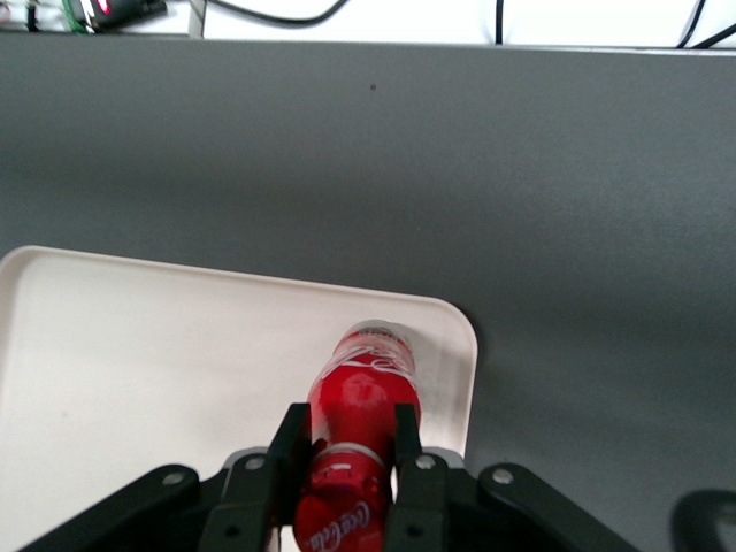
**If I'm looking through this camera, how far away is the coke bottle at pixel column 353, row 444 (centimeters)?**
14.2 cm

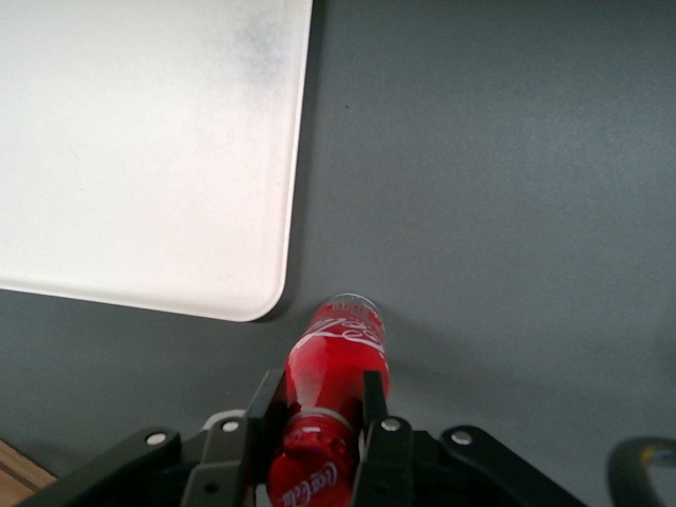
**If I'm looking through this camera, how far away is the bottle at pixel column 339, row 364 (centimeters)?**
17.3 cm

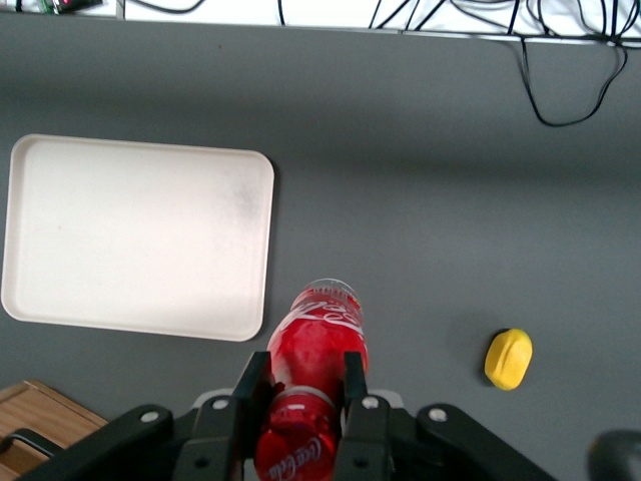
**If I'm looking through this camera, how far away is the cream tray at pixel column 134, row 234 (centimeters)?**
55.6 cm

